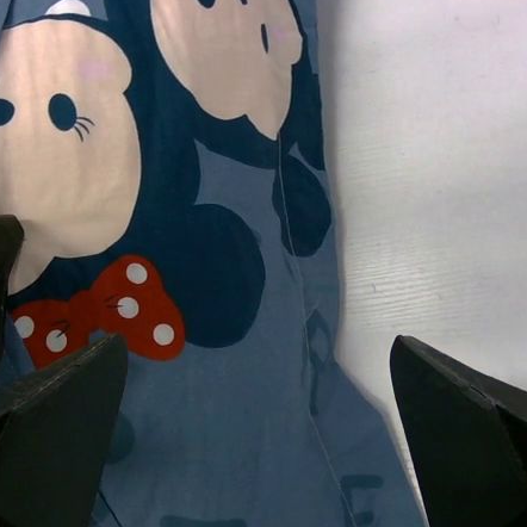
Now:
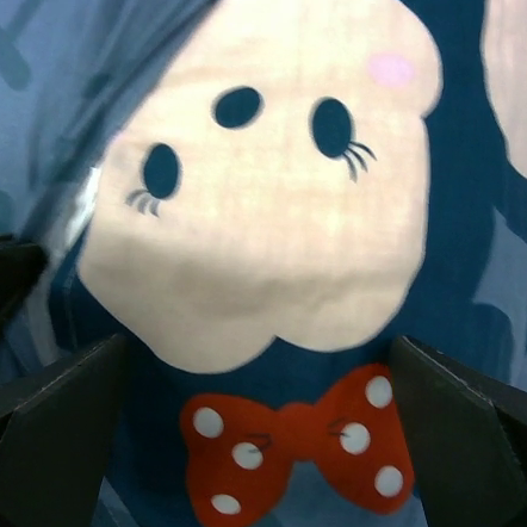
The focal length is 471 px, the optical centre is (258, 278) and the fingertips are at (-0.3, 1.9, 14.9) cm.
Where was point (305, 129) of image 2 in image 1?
[45, 118]
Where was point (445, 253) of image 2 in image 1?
[158, 175]
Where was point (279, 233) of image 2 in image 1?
[38, 188]
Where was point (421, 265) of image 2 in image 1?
[140, 186]
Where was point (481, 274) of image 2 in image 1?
[198, 185]
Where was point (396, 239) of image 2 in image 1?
[119, 173]
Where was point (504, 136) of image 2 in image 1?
[192, 93]
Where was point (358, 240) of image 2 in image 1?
[92, 180]
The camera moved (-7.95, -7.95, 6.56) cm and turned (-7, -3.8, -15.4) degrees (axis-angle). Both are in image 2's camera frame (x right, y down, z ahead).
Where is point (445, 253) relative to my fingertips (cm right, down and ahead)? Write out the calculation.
Same point in image 1: (158, 175)
Lens distortion: small
With the camera's turn undone = (158, 175) rotated by (7, 3.8, 15.4) degrees = (226, 95)
Shift in x = 226 - 445 = -219 px
Pixels from centre = 226 - 258 = -32 px
Depth = (focal length * move right - pixels from centre * move ahead) / shift = (471 * (-7.95) - (-32) * 6.56) / (-219) = (-3744.45 - (-209.92)) / (-219) = -3534.53 / (-219) = 16.1 cm
Right of the camera = (x - centre x) * depth / focal length = (445 - 258) * 16.1 / 471 = 6.4 cm
Down from the camera = (y - centre y) * depth / focal length = (253 - 278) * 16.1 / 471 = -0.9 cm
From the fingertips = (right, down, depth) - fingertips = (6.4, -0.9, 16.1) - (-0.3, 1.9, 14.9) = (6.7, -2.8, 1.2) cm
Between the fingers? no
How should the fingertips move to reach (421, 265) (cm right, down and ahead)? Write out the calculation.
Same point in image 1: (140, 186)
Lens distortion: small
With the camera's turn undone = (140, 186) rotated by (7, 3.8, 15.4) degrees = (206, 102)
Shift in x = 206 - 421 = -215 px
Pixels from centre = 206 - 258 = -52 px
Depth = (focal length * move right - pixels from centre * move ahead) / shift = (471 * (-7.95) - (-52) * 6.56) / (-215) = (-3744.45 - (-341.12)) / (-215) = -3403.33 / (-215) = 15.8 cm
Right of the camera = (x - centre x) * depth / focal length = (421 - 258) * 15.8 / 471 = 5.5 cm
Down from the camera = (y - centre y) * depth / focal length = (265 - 278) * 15.8 / 471 = -0.4 cm
From the fingertips = (right, down, depth) - fingertips = (5.5, -0.4, 15.8) - (-0.3, 1.9, 14.9) = (5.8, -2.3, 0.9) cm
Between the fingers? no
